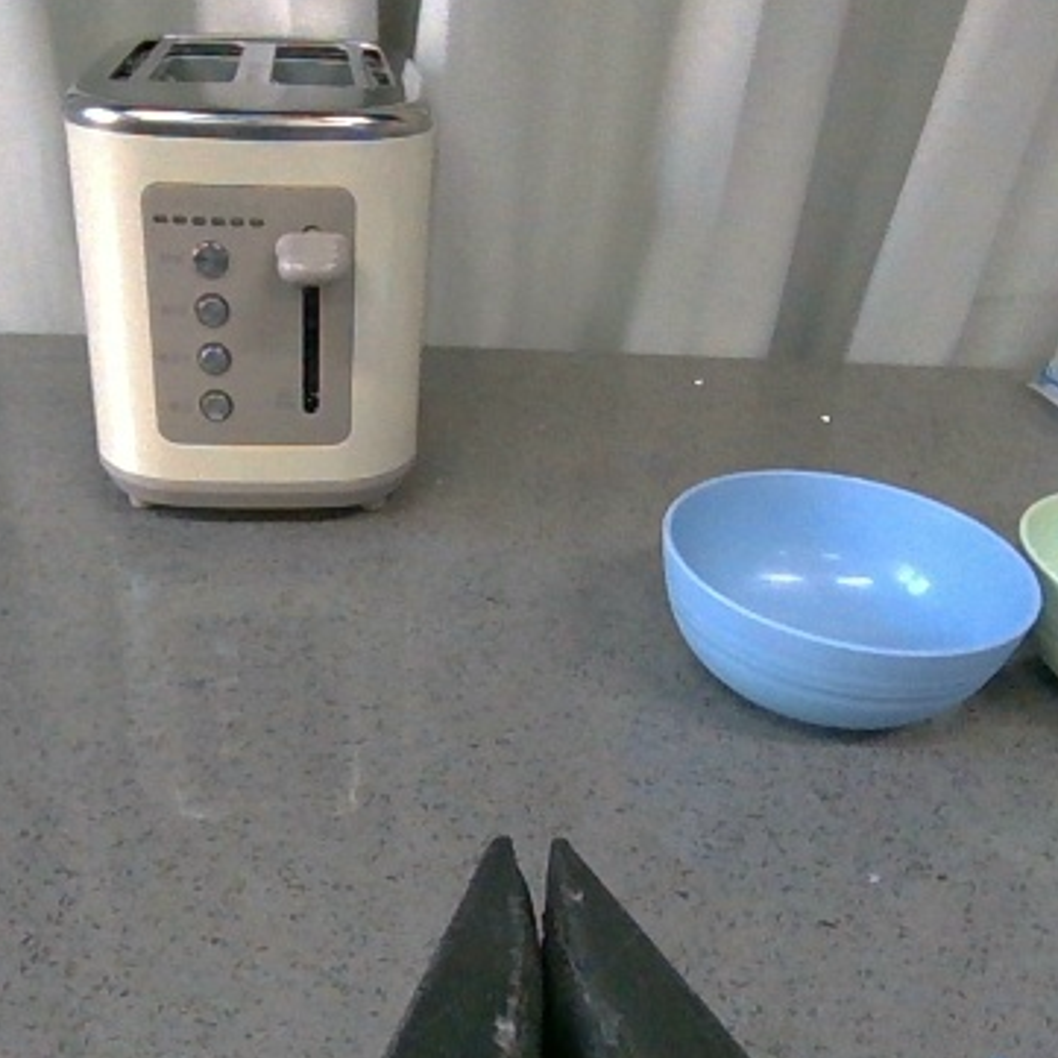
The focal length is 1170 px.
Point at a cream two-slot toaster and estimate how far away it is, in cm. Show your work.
Location: (250, 171)
Edge pixels: (83, 271), (423, 271)
Size in pixels = 423 − 83 = 340 px
True size ≈ 14.1 cm
Depth = focal length × true size / size in pixels = 1170 × 14.1 / 340 = 48.5 cm
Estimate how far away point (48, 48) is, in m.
0.660
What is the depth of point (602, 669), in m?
0.456
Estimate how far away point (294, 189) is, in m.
0.455
